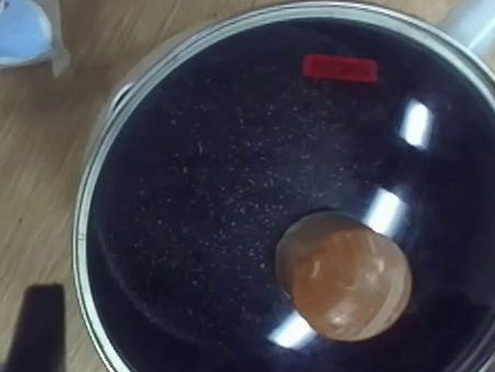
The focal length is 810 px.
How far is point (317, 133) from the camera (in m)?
0.268
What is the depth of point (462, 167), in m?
0.276
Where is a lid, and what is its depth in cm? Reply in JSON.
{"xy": [318, 108], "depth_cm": 26.6}
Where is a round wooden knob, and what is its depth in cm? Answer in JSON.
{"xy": [342, 265], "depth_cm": 23.3}
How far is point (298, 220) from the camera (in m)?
0.267
